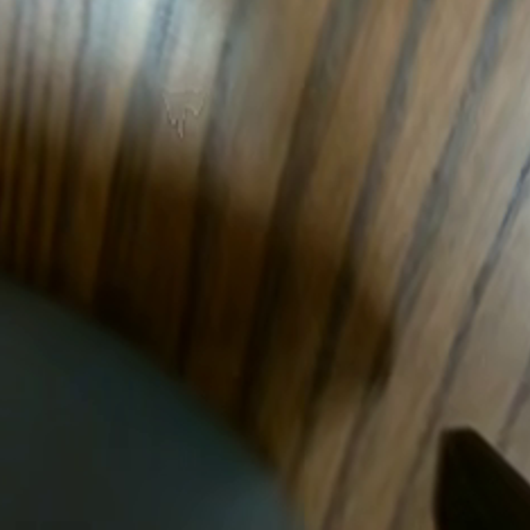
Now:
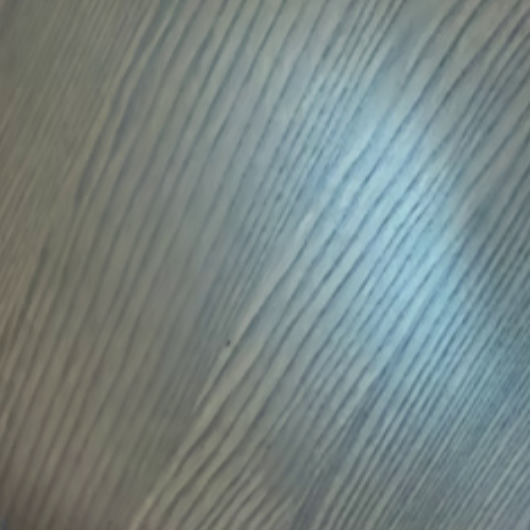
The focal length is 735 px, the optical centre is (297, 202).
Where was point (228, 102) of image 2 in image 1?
out of view
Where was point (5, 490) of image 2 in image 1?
out of view
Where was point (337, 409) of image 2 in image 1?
out of view
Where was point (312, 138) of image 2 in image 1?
out of view
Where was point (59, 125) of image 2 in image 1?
out of view
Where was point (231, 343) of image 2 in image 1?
out of view
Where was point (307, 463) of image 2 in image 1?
out of view
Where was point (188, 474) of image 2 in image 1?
out of view
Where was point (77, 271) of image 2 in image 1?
out of view
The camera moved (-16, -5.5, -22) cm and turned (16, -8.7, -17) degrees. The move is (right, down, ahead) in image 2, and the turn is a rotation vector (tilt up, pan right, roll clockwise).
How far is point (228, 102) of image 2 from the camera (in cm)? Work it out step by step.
In image 1: out of view, so can't triangulate
Estimated depth ≈ 36.6 cm
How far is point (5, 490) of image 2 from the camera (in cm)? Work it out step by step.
In image 1: out of view, so can't triangulate
Estimated depth ≈ 42.0 cm
